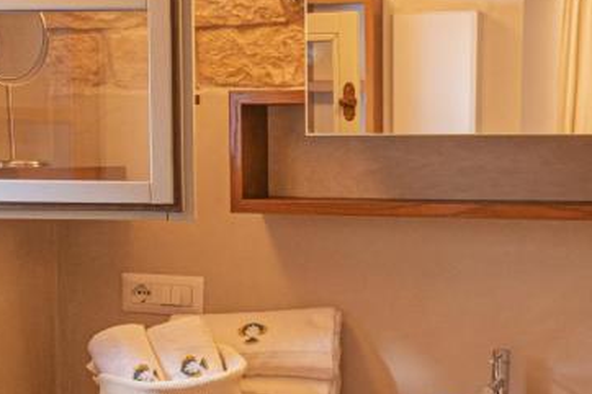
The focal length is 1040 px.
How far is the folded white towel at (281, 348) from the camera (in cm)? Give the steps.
Endpoints: (204, 318), (342, 318)
Actual span ≈ 32.2 cm
Span in pixels = 342 − 204 = 138 px
Depth = focal length × actual span / span in pixels = 1040 × 32.2 / 138 = 242.7 cm
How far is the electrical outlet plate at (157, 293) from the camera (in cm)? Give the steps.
Endpoints: (121, 292), (204, 296)
Actual span ≈ 21.0 cm
Span in pixels = √((204 − 121)² + (296 − 292)²) = 83 px
Depth = focal length × actual span / span in pixels = 1040 × 21.0 / 83 = 263.1 cm
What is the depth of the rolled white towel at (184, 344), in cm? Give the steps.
Endpoints: (174, 317), (199, 378)
Actual span ≈ 14.3 cm
Span in pixels = √((199 − 174)² + (378 − 317)²) = 66 px
Depth = focal length × actual span / span in pixels = 1040 × 14.3 / 66 = 225.3 cm
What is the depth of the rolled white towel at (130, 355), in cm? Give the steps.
Endpoints: (87, 352), (154, 352)
Actual span ≈ 14.4 cm
Span in pixels = 154 − 87 = 67 px
Depth = focal length × actual span / span in pixels = 1040 × 14.4 / 67 = 223.5 cm
